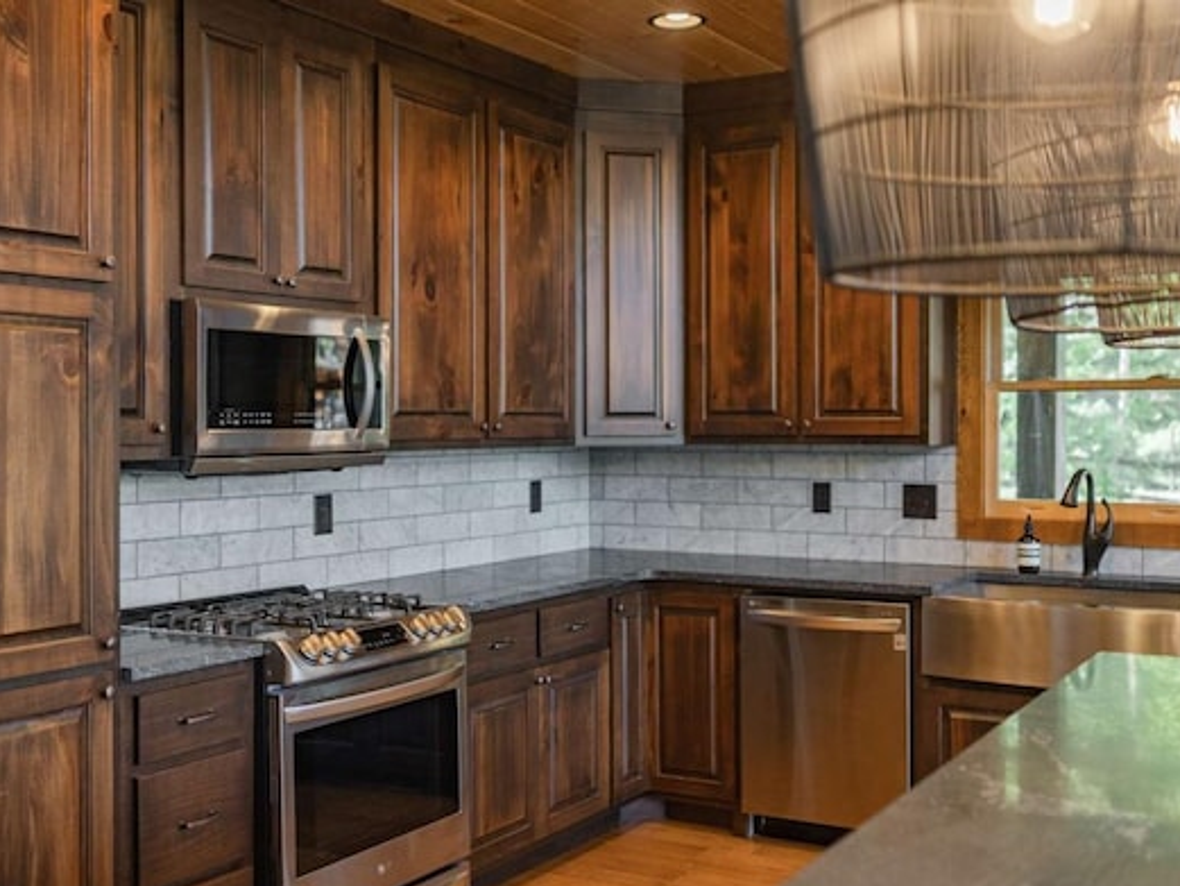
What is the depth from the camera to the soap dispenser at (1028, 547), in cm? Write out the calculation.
Opposite edges: (1028, 513), (1028, 574)
Physical size across the line of sight ≈ 19.7 cm
Apparent size = 574 − 513 = 61 px
Focal length ≈ 1390 px
Distance from the camera = focal length × physical size ÷ apparent size = 1390 × 19.7 ÷ 61 = 448.9 cm
